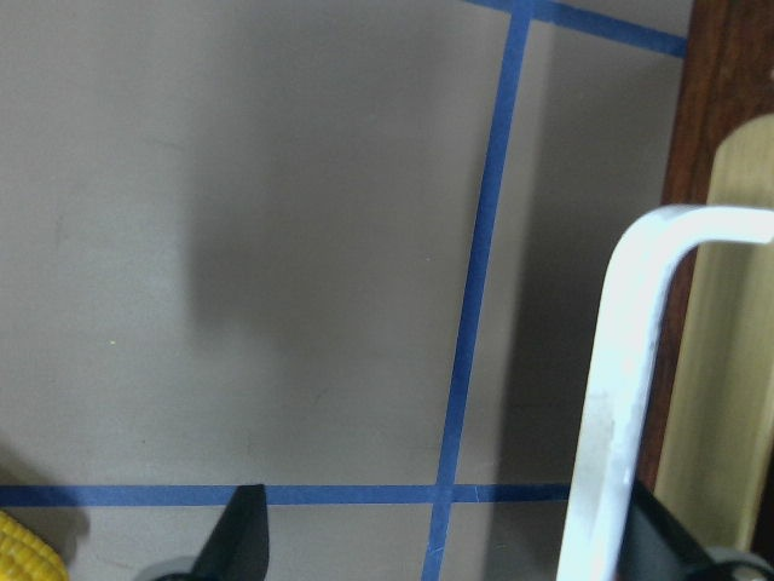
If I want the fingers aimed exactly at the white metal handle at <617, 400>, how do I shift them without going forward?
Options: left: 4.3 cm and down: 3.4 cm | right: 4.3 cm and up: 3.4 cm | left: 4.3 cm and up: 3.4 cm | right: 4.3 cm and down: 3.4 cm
right: 4.3 cm and up: 3.4 cm
